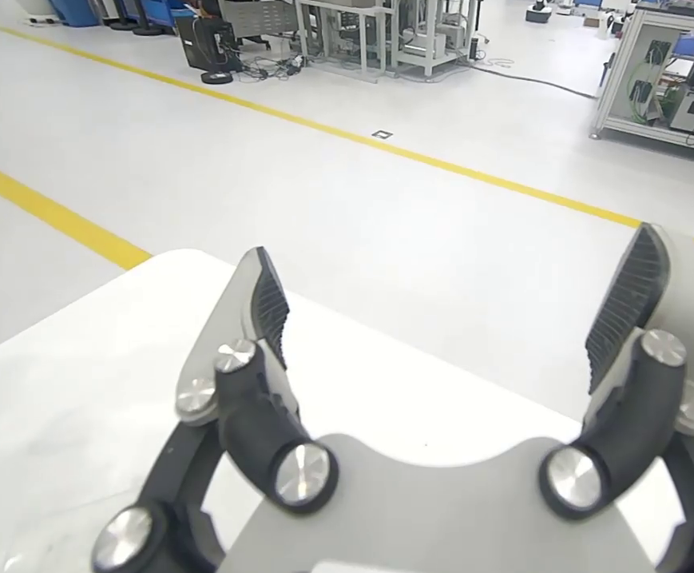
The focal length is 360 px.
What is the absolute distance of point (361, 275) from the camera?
1593mm

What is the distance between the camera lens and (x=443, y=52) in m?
3.413

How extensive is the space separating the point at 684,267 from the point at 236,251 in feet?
5.865

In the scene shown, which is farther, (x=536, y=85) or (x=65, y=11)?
(x=65, y=11)

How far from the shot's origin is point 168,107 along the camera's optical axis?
2961 mm

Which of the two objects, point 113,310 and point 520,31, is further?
point 520,31

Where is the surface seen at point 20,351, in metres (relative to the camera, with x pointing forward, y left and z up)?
(0.579, 0.381, -0.066)

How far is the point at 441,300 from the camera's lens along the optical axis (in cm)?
144.8

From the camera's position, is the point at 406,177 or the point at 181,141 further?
the point at 181,141

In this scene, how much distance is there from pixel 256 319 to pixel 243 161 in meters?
2.451

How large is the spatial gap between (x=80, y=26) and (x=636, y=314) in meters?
6.326

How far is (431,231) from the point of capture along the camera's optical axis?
1750mm

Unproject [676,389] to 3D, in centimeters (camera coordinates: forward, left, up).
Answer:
(5.8, -6.2, -2.0)

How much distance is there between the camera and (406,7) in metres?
3.230

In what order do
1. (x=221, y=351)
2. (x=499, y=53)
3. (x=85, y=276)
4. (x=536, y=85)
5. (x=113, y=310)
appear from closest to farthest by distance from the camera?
(x=221, y=351)
(x=113, y=310)
(x=85, y=276)
(x=536, y=85)
(x=499, y=53)

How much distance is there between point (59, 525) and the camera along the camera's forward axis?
43.2 centimetres

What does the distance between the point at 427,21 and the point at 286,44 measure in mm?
1827

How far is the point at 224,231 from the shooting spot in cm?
186.2

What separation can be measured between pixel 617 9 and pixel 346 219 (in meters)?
5.870

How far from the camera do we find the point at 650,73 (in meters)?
1.916

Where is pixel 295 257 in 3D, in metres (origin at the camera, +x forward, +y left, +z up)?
(1.701, 0.206, 0.143)

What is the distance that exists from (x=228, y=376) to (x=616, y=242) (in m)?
2.043

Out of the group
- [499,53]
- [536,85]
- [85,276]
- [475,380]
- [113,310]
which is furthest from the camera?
[499,53]
